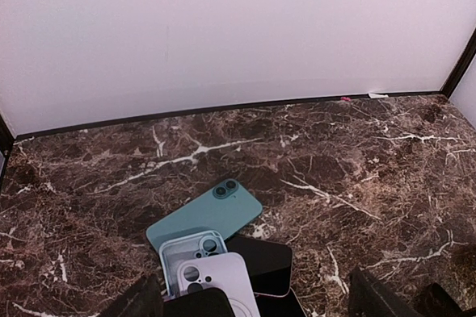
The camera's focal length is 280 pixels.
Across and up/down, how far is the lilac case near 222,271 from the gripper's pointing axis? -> Left: 3.2 centimeters, down: 14.7 centimeters.
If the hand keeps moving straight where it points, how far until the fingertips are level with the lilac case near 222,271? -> 13.0 centimeters.
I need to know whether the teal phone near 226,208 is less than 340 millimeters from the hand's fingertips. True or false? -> True.
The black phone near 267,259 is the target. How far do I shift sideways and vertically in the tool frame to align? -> Right: 1.8 centimeters, down: 16.6 centimeters.
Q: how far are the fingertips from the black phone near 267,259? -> 23.5 centimeters.
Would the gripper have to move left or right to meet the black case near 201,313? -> Left.
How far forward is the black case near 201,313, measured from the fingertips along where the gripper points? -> 8.1 centimeters.
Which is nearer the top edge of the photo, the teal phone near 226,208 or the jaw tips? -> The teal phone near 226,208.
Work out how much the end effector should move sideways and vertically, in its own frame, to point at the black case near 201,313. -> Left: 4.9 centimeters, down: 15.7 centimeters.
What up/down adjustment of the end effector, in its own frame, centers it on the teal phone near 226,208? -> Down: 13.2 centimeters.
